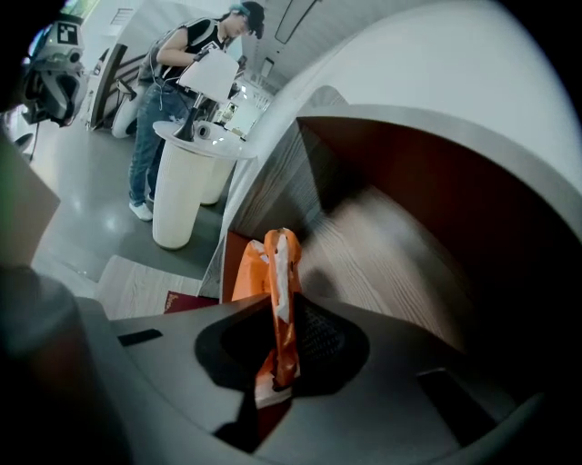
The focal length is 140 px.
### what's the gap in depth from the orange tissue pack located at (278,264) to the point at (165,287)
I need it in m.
I'd say 0.230 m.

